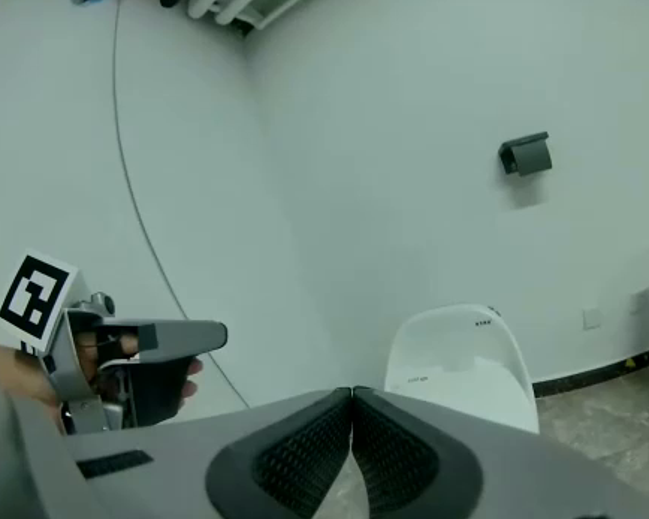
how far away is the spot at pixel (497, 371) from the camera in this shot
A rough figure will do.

About 46 cm.

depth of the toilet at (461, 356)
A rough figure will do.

About 57 cm.

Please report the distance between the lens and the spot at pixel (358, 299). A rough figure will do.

About 108 cm.

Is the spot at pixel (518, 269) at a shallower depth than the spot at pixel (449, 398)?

No.

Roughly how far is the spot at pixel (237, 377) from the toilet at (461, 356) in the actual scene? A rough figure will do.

About 77 cm.

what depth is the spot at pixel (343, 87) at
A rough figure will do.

About 98 cm.

